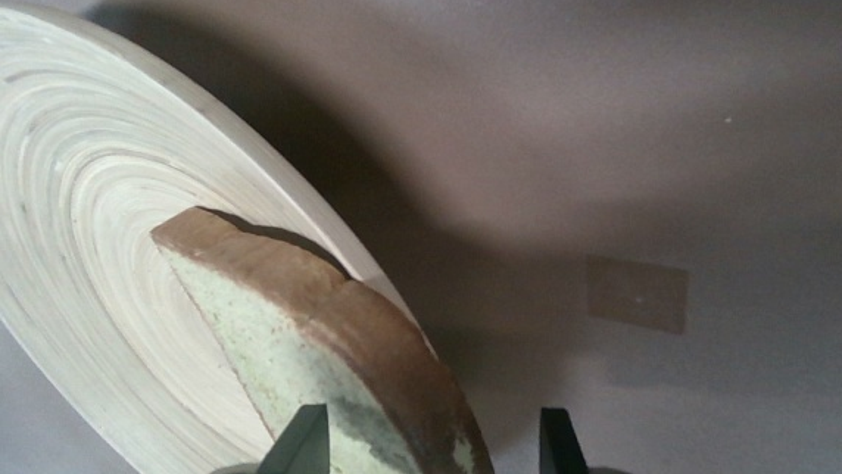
- is the bread seen at (340,376) closer to the camera than the plate seen at (89,212) or farther? one word please
Answer in JSON.
- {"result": "closer"}
- To reach the plate seen at (89,212), does the bread seen at (340,376) need to go left or right, judging by the image? Answer in JSON.
- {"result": "left"}
- With respect to the picture, does the bread seen at (340,376) head down or up to reach the plate seen at (89,212)? Answer in JSON.
- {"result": "up"}
